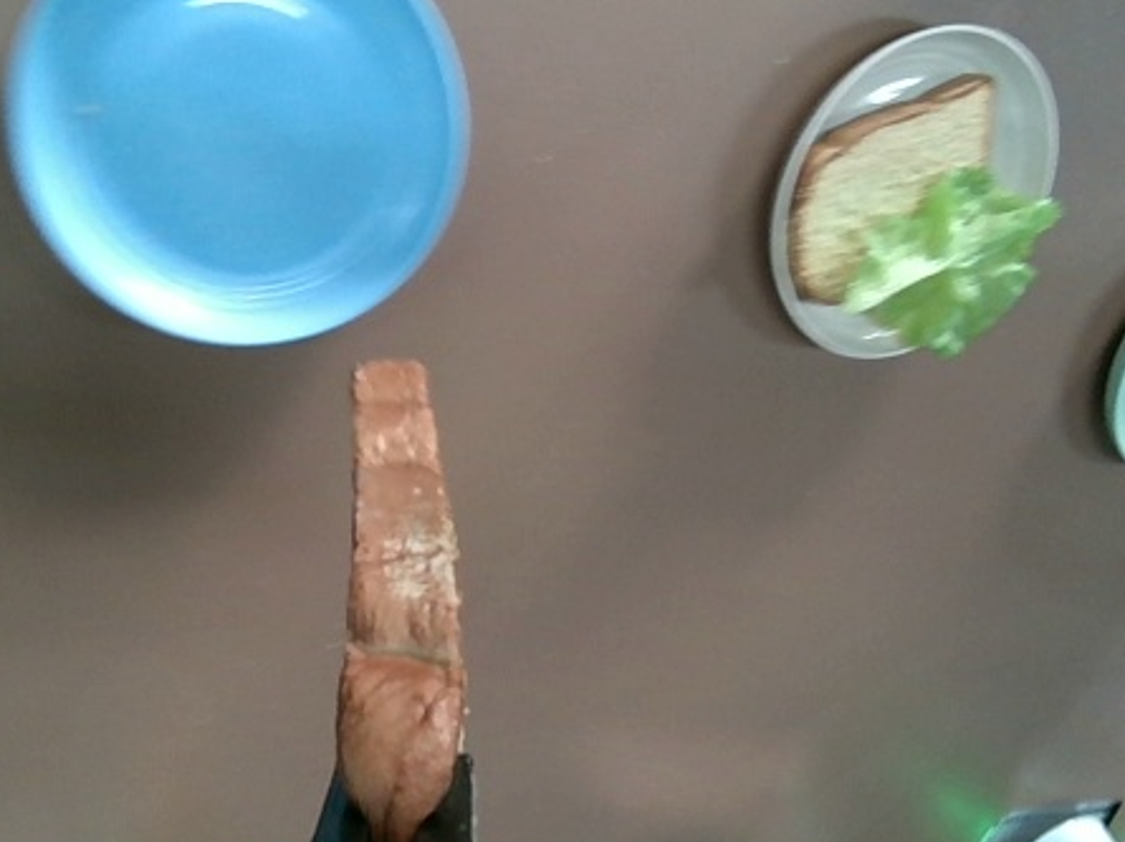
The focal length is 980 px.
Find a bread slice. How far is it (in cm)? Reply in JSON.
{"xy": [868, 173], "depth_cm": 57.5}
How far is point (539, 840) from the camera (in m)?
0.770
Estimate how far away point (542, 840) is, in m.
0.770
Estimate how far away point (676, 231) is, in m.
0.563
